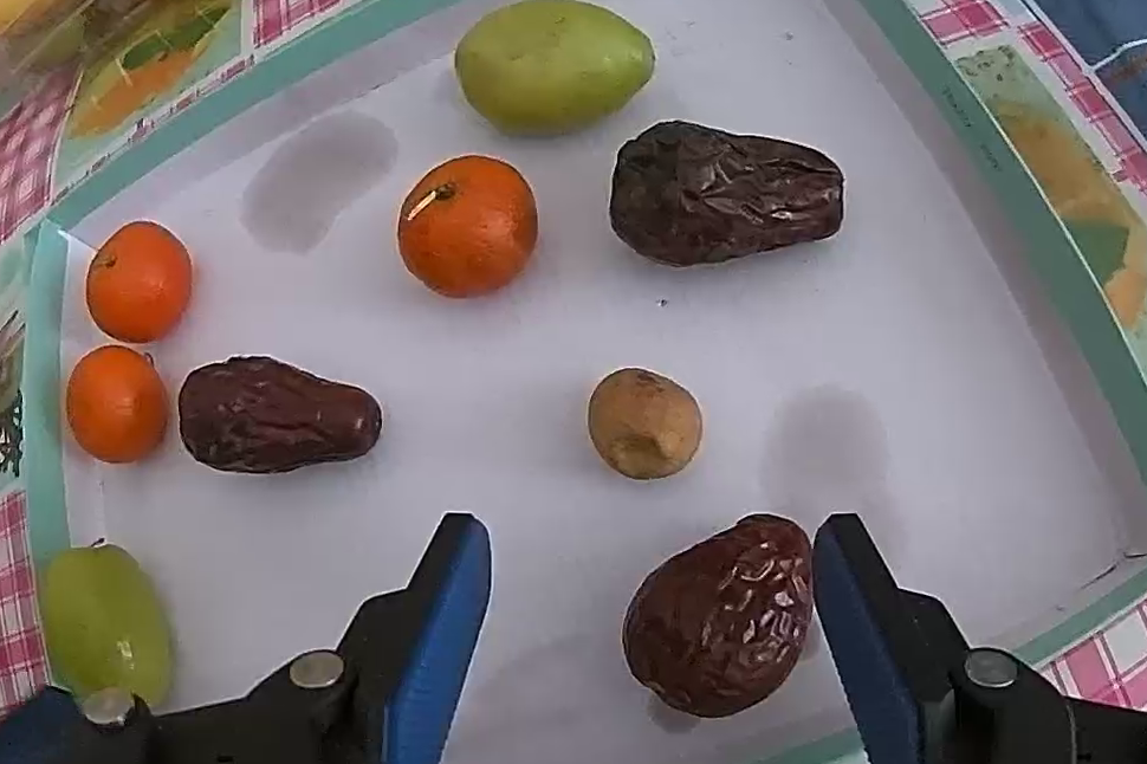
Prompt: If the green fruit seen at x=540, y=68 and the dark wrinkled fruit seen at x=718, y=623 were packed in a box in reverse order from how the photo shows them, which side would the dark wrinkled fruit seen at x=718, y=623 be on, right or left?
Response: Left

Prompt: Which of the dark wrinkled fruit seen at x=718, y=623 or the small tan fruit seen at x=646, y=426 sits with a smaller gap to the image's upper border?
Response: The small tan fruit

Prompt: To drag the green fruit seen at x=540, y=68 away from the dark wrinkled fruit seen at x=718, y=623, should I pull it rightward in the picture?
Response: No

